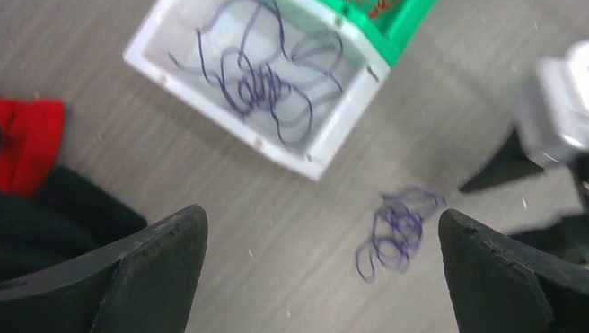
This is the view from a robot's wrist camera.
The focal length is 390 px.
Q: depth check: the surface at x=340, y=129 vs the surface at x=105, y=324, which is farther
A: surface at x=340, y=129
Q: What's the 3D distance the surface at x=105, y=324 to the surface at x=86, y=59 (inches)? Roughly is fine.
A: 15
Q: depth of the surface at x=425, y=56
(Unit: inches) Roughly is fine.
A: 14
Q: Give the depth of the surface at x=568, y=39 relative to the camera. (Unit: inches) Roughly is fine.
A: 14
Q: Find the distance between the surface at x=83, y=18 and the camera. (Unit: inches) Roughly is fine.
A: 15
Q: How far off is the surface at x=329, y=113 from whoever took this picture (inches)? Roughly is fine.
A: 14
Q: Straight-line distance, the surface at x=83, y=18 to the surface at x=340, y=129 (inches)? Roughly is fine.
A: 11
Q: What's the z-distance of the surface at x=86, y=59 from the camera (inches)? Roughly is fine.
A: 15
